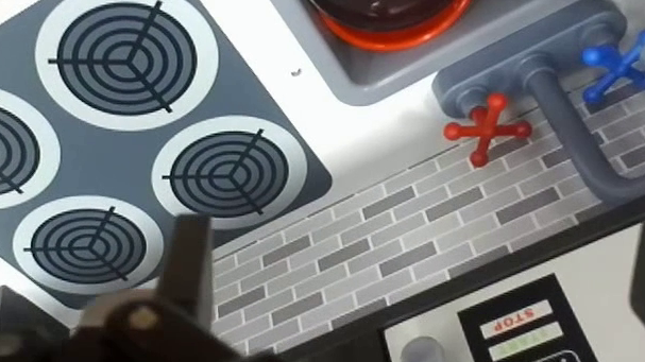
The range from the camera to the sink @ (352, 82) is 0.550 meters.
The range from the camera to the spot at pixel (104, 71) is 0.507 meters.
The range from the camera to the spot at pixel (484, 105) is 0.534 meters.
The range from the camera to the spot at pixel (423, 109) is 0.578 meters.
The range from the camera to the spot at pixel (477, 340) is 0.363 meters.
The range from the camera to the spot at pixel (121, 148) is 0.556 meters.
